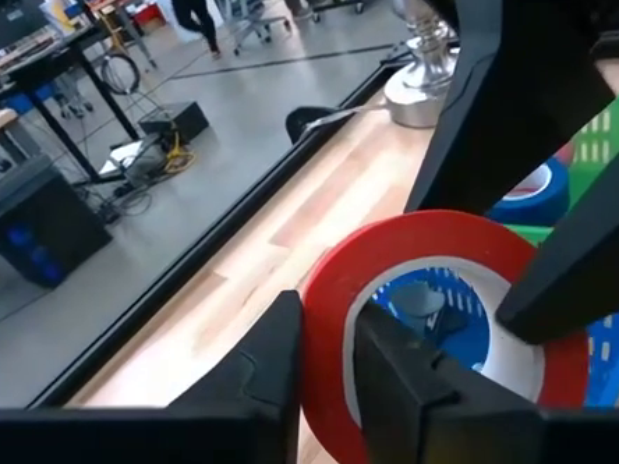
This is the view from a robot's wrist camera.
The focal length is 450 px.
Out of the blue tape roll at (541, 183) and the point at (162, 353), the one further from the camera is the point at (162, 353).
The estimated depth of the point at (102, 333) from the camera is 0.435 m.
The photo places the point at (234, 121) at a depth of 3.657 m.
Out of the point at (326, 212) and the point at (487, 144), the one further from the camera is the point at (326, 212).
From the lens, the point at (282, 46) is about 4.836 m away.
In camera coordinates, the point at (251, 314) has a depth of 0.402 m.
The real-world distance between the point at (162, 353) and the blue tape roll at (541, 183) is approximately 0.342 m.
